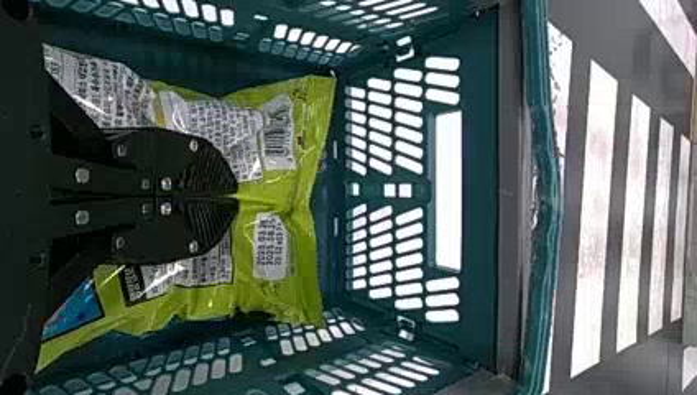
<question>Quick sanity check: point 635,349 more than 6 m out from the camera?</question>
<answer>nope</answer>
<question>Quick sanity check: point 663,349 more than 2 m out from the camera?</question>
<answer>yep</answer>
<question>Quick sanity check: point 661,125 more than 2 m out from the camera?</question>
<answer>yep</answer>
<question>Quick sanity check: point 668,211 more than 1.7 m out from the camera?</question>
<answer>yep</answer>
<question>Quick sanity check: point 553,372 more than 1.1 m out from the camera?</question>
<answer>yep</answer>
<question>Quick sanity check: point 610,92 more than 6 m out from the camera?</question>
<answer>nope</answer>
<question>Camera-to-point 650,213 range? Reply in plain English.</question>
<answer>From the viewpoint of this photo, point 650,213 is 3.53 m away.</answer>
